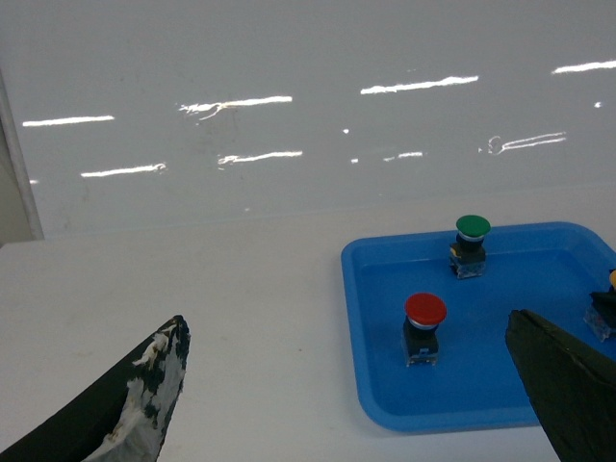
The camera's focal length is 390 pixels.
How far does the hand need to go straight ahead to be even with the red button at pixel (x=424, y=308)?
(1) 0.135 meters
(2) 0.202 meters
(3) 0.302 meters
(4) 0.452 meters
(2)
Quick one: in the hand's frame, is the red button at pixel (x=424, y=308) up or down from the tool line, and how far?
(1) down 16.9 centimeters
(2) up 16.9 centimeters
(1)
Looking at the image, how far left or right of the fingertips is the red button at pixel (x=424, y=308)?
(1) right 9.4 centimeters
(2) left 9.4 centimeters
(1)
